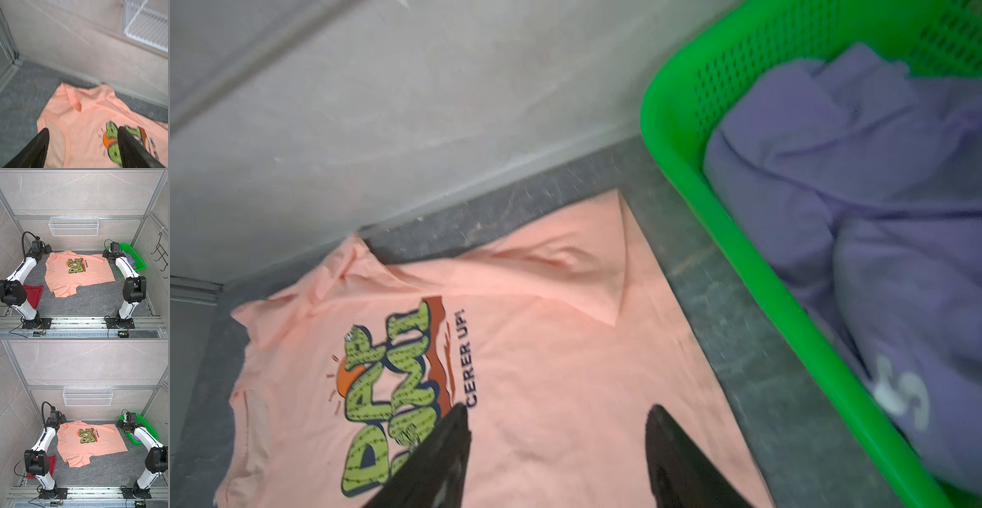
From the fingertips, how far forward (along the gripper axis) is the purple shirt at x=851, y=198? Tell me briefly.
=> Still 15.8 centimeters.
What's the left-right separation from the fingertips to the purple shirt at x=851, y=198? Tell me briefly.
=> My estimate is 23.6 centimeters to the right.
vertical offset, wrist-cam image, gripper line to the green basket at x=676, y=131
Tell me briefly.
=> About 6.5 centimeters up.
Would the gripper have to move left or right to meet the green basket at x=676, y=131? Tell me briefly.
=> I'd say right.
